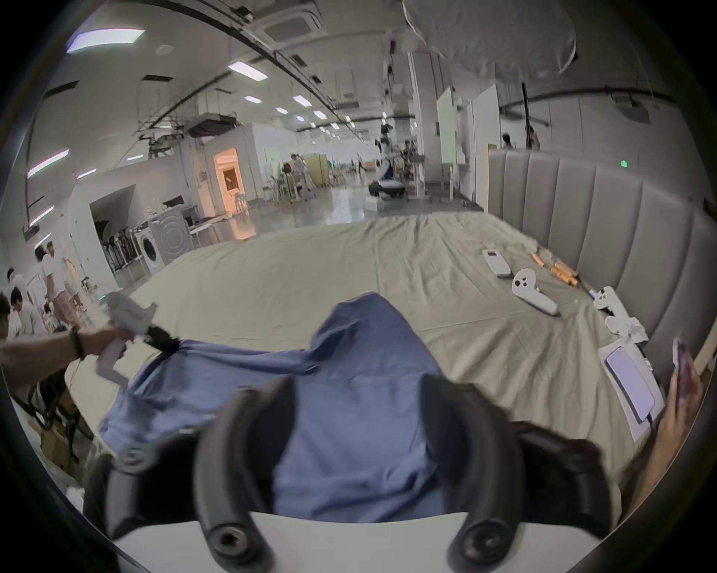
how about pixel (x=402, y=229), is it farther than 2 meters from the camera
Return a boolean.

false

